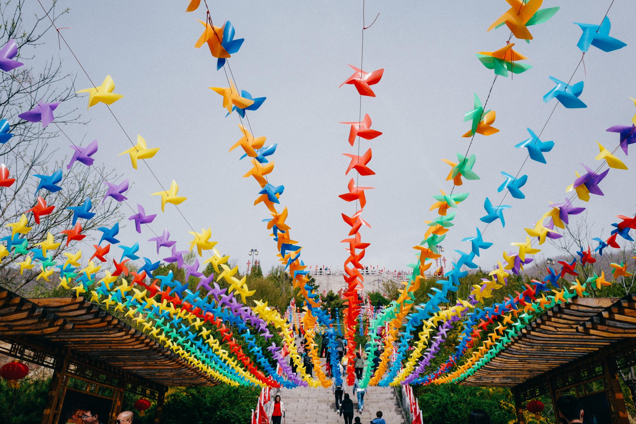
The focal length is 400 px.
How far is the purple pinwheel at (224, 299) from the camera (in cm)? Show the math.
Opposite edges: (218, 305), (232, 292)
Actual span ≈ 31.5 cm
Span in pixels = sqrt((232 - 218)^2 + (305 - 292)^2) = 19 px
Depth = focal length * actual span / span in pixels = 400 * 31.5 / 19 = 663.2 cm
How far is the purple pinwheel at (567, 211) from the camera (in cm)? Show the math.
Opposite edges: (550, 204), (567, 224)
Actual span ≈ 24.1 cm
Span in pixels = sqrt((567 - 550)^2 + (224 - 204)^2) = 26 px
Depth = focal length * actual span / span in pixels = 400 * 24.1 / 26 = 370.8 cm
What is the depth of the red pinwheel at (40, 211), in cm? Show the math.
Opposite edges: (53, 205), (38, 224)
Actual span ≈ 26.0 cm
Span in pixels = sqrt((53 - 38)^2 + (224 - 205)^2) = 24 px
Depth = focal length * actual span / span in pixels = 400 * 26.0 / 24 = 433.3 cm
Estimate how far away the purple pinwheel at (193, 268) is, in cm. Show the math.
Opposite edges: (185, 280), (203, 274)
Actual span ≈ 25.6 cm
Span in pixels = sqrt((203 - 185)^2 + (280 - 274)^2) = 19 px
Depth = focal length * actual span / span in pixels = 400 * 25.6 / 19 = 538.9 cm
